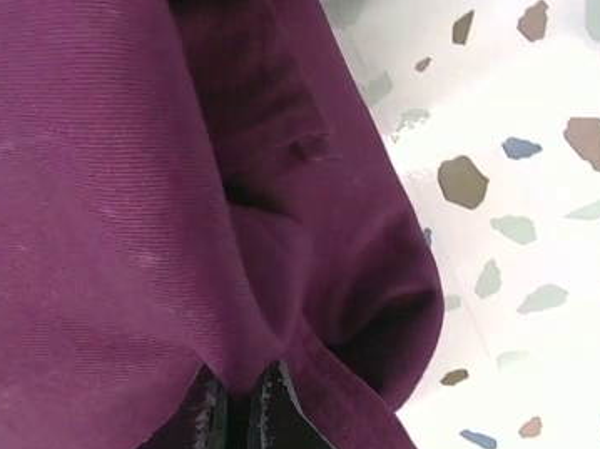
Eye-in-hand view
(1) What's the depth to the surface at x=37, y=25?
Solution: 118 mm
(2) Checking: how far is the surface at x=512, y=57 from the surface at x=261, y=326?
Solution: 121 mm
(3) Estimate the distance between the camera and the surface at x=488, y=391.
Solution: 242 mm
(4) Of the two, the surface at x=512, y=57 and the surface at x=248, y=324, which is closest to the camera?
Solution: the surface at x=248, y=324
(5) So is the surface at x=117, y=394 further from the camera than 400 mm, would you say?
Solution: no
